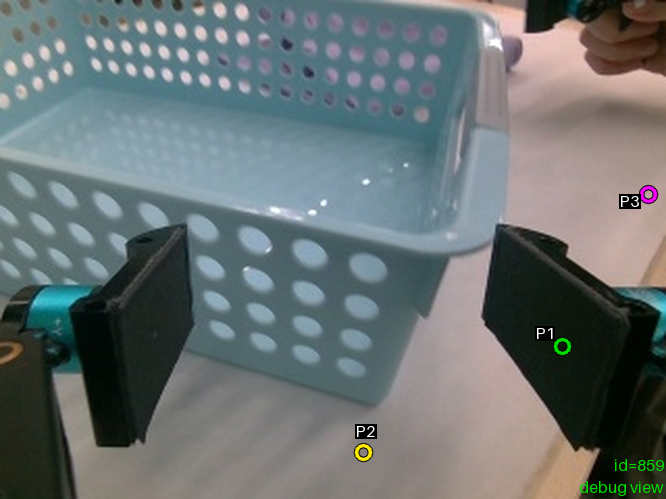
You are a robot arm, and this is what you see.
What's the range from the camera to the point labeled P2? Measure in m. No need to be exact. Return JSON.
{"result_m": 0.15}

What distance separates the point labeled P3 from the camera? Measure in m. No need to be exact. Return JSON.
{"result_m": 0.29}

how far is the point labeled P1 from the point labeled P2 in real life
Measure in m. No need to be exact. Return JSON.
{"result_m": 0.09}

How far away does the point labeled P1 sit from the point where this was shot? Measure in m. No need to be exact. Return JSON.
{"result_m": 0.08}

